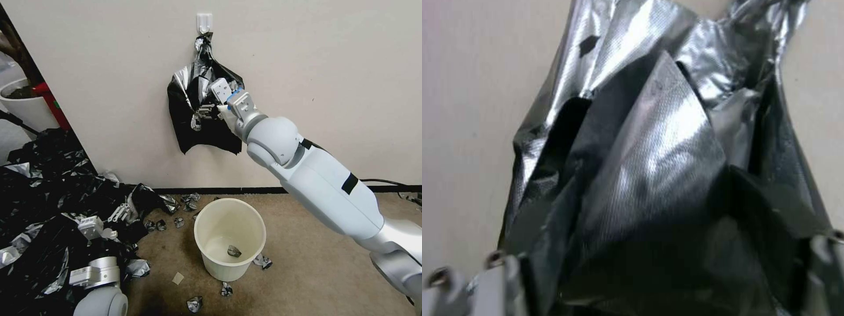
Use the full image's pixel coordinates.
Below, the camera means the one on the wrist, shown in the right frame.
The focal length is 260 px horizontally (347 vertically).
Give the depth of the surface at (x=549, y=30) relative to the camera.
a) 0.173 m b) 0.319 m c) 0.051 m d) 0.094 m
b

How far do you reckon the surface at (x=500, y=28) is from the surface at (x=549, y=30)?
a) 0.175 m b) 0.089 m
b

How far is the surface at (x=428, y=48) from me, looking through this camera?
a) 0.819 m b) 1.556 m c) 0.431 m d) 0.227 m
c

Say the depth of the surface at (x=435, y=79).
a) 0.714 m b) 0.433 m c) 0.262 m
b

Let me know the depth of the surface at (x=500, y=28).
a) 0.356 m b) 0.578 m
a

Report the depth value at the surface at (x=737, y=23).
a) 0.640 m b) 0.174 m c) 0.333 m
b

